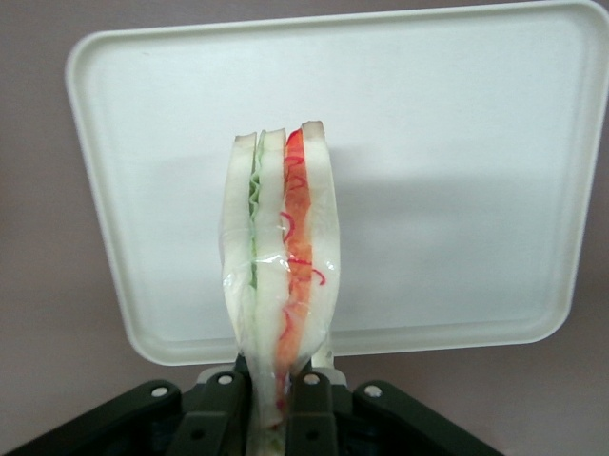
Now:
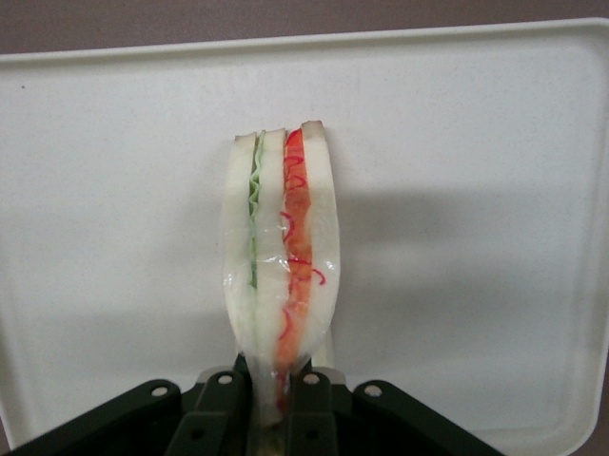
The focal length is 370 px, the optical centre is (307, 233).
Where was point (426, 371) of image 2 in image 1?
[442, 276]
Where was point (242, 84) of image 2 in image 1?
[310, 50]
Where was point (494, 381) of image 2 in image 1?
[493, 283]
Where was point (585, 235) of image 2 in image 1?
[565, 168]
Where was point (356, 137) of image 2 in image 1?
[394, 92]
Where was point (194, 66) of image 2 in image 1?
[274, 37]
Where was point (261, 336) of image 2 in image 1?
moved
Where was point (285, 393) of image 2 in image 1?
moved
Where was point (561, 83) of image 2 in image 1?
[551, 49]
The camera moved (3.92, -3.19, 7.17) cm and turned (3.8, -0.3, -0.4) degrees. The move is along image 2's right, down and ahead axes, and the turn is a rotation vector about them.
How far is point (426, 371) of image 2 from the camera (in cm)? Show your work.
Same point in image 1: (442, 276)
Lens distortion: small
Corrected for the turn = (442, 276) rotated by (-3.8, 0.3, 0.4) degrees = (445, 302)
Disparity in y = 302 - 371 = -69 px
Pixels from centre = 302 - 233 = 69 px
Depth = (focal length * move down - pixels from centre * move ahead) / disparity = (370 * (-3.19) - 69 * 7.17) / (-69) = (-1180.3 - 494.73) / (-69) = -1675.03 / (-69) = 24.3 cm
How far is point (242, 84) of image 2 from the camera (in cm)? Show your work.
Same point in image 1: (310, 50)
Lens distortion: small
Corrected for the turn = (310, 50) rotated by (-3.8, 0.3, 0.4) degrees = (313, 80)
Disparity in x = 313 - 242 = 71 px
Pixels from centre = 313 - 307 = 6 px
Depth = (focal length * move right - pixels from centre * move ahead) / disparity = (370 * 3.92 - 6 * 7.17) / 71 = (1450.4 - 43.02) / 71 = 1407.38 / 71 = 19.8 cm
